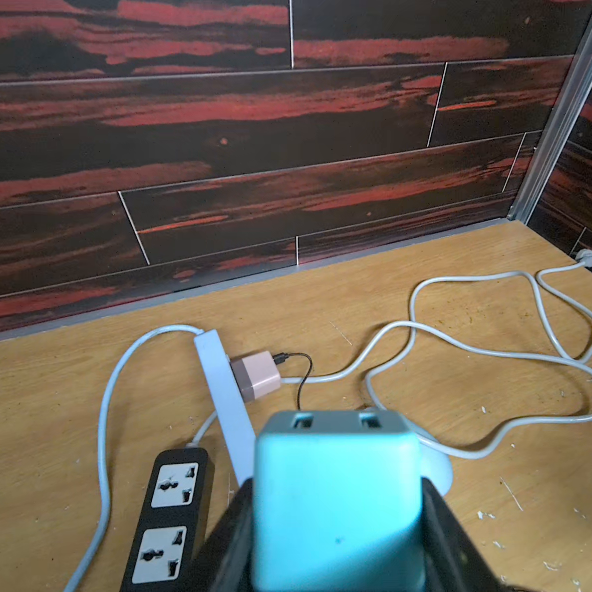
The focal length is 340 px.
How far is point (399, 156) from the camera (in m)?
0.52
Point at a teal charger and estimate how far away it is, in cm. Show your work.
Position in the image: (337, 479)
Endpoints: (253, 504), (421, 504)
Size in the image = 421 - 253 = 168 px
Physical size ≈ 3.5 cm
Distance from the camera = focal length × physical size / size in the image = 340 × 3.5 / 168 = 7.1 cm
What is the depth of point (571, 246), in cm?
64.2
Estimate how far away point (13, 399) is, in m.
0.38
